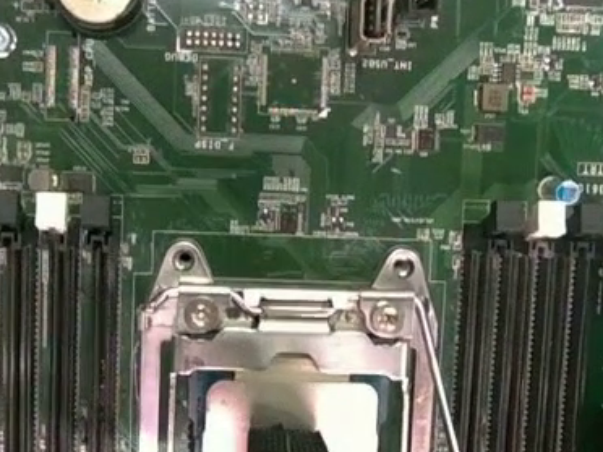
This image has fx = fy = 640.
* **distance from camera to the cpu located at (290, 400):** 16.1 centimetres
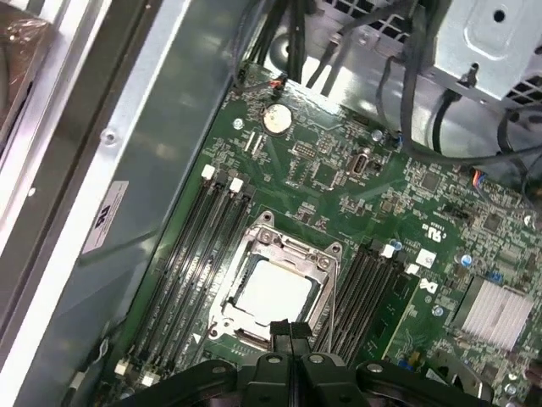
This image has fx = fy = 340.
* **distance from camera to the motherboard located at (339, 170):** 24.8 centimetres
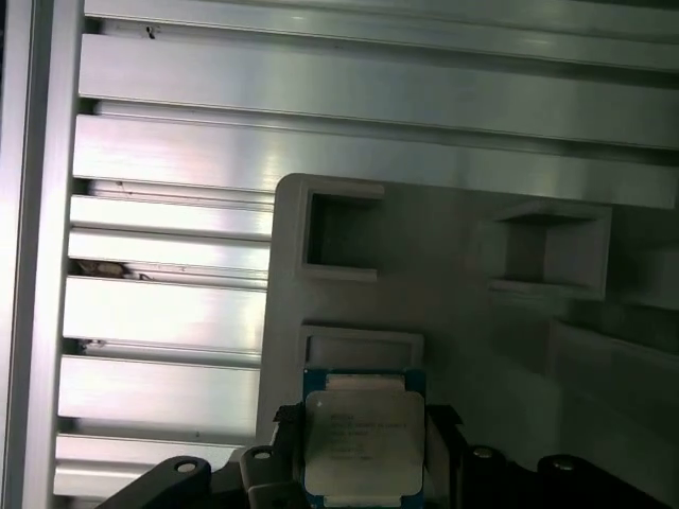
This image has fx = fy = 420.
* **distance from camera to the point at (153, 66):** 20.5 centimetres
